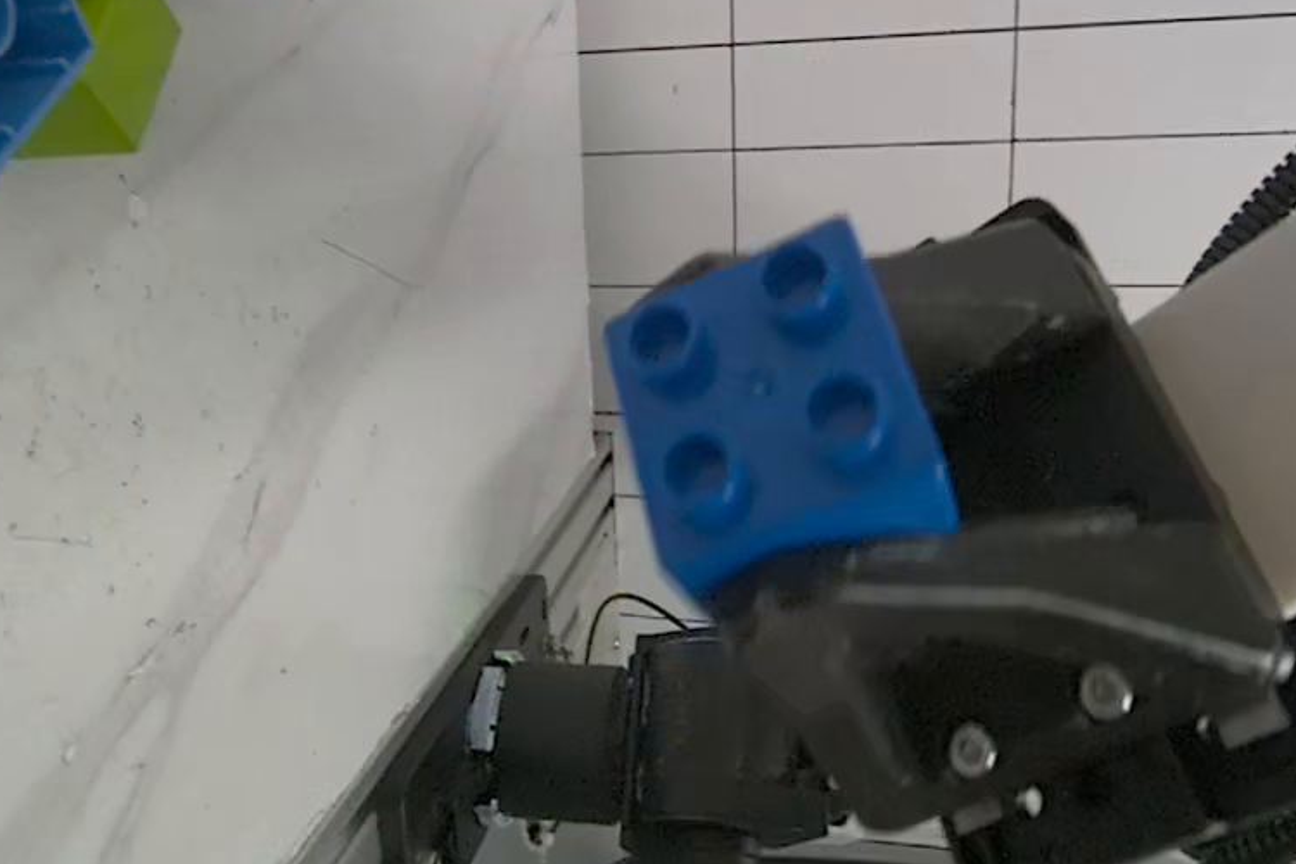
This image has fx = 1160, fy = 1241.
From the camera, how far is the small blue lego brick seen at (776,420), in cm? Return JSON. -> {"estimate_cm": 12.9}
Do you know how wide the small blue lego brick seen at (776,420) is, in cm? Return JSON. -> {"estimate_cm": 3.1}
